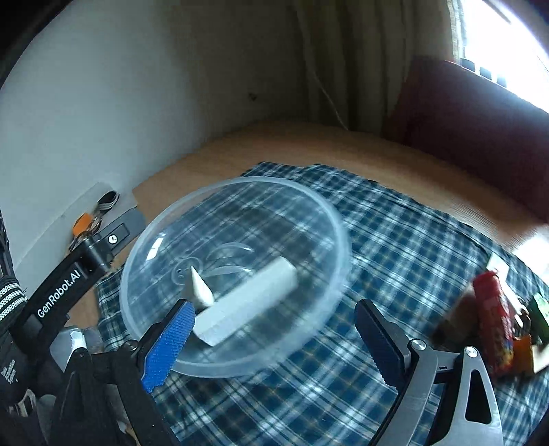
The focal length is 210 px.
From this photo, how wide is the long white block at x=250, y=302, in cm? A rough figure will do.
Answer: 3 cm.
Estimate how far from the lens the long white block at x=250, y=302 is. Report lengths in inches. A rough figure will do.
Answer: 6 in.
